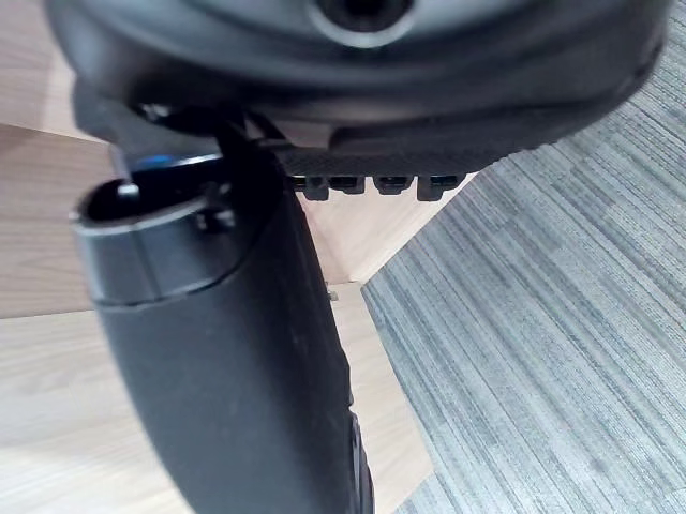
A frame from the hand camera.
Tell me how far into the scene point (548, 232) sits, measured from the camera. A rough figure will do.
61 cm.

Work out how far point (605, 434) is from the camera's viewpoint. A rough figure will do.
55 cm.

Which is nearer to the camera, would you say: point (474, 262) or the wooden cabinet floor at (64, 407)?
The wooden cabinet floor at (64, 407).

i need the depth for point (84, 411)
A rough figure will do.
38 cm.

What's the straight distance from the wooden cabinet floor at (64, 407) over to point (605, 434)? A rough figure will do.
79 cm.

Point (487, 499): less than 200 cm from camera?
Yes.

